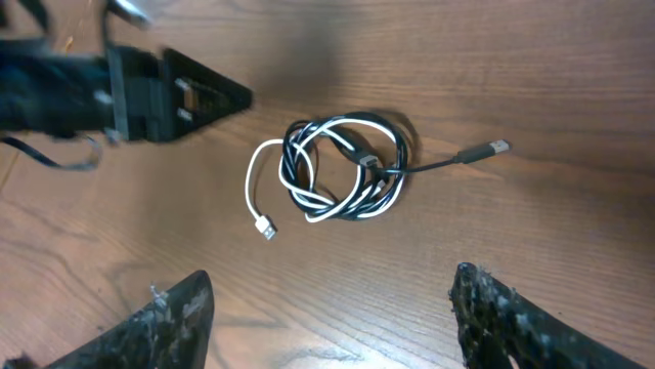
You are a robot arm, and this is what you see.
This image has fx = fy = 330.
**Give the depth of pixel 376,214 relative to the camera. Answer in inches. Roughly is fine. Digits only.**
13

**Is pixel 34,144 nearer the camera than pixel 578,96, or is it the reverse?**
pixel 578,96

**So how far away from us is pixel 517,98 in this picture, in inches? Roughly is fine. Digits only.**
12

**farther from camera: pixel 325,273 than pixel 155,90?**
Yes

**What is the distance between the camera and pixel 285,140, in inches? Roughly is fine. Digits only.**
14

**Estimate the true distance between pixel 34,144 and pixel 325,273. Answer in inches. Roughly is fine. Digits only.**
31

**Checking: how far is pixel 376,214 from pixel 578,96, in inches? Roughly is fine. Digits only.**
8

